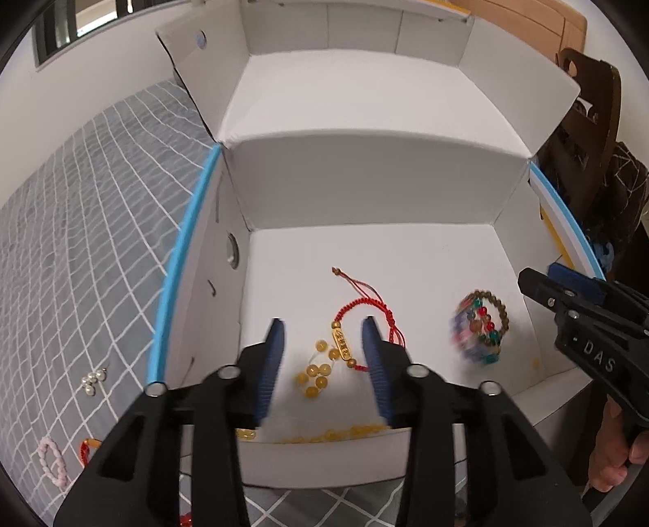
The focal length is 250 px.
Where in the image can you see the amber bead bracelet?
(316, 376)

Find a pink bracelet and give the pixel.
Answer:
[53, 463]

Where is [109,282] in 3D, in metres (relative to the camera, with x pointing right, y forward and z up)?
(-0.274, 0.231, -0.023)

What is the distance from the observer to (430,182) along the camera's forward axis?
0.770ft

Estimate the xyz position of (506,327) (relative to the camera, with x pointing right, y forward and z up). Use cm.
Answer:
(19.3, 20.9, -6.7)

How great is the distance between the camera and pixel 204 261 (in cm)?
15.3

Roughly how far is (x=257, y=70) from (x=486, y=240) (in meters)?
0.367

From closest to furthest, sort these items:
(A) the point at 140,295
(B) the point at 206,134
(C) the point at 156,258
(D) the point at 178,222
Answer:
(A) the point at 140,295 → (C) the point at 156,258 → (D) the point at 178,222 → (B) the point at 206,134

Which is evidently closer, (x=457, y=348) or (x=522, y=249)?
(x=457, y=348)

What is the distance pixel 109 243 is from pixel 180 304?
0.304 meters

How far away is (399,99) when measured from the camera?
0.211 m

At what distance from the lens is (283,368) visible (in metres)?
0.197

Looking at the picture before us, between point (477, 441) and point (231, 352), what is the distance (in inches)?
7.16

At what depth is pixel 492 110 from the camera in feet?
0.743

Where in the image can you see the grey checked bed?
(79, 251)

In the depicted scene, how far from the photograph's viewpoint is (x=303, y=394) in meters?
0.185

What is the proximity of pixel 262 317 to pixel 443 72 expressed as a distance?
1.346 ft

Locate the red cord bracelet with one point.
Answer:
(342, 342)

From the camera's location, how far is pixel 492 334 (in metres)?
0.198

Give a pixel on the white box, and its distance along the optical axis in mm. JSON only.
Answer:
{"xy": [365, 194], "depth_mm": 247}

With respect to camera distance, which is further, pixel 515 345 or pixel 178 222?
pixel 178 222

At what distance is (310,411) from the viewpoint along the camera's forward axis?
0.582 feet
